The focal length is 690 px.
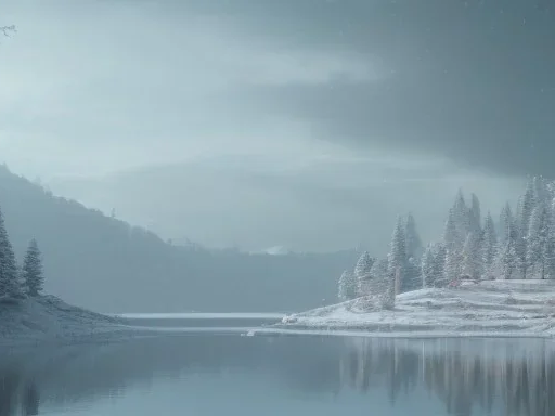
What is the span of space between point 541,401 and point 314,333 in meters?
51.4

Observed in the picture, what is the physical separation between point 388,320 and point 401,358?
3243 cm

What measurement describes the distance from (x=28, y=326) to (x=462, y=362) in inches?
1760

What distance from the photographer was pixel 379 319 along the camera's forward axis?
242 ft

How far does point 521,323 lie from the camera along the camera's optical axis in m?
60.9

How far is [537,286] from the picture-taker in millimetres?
77666

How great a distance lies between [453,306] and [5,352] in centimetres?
4490

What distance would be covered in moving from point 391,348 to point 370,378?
66.2 feet

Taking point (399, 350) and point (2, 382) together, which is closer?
point (2, 382)

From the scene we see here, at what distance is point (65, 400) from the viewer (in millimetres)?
23153

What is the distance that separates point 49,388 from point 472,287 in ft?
206

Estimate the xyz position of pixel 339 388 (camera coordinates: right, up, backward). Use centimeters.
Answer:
(236, -686, -2639)

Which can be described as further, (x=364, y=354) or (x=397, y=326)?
(x=397, y=326)

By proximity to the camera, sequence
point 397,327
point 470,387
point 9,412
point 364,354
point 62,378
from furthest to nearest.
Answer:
1. point 397,327
2. point 364,354
3. point 62,378
4. point 470,387
5. point 9,412

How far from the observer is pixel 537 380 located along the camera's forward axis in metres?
26.2

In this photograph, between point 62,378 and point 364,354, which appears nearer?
point 62,378

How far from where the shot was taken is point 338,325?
74347 mm

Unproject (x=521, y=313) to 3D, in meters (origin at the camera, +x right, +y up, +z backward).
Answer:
(22.77, -9.86, -65.47)

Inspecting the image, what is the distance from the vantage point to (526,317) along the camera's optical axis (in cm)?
6336

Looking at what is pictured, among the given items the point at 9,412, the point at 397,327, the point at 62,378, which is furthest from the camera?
the point at 397,327

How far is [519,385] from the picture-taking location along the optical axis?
25142 millimetres

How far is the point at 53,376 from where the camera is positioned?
31032 millimetres

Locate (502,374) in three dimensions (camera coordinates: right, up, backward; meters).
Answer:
(9.23, -6.84, -28.81)
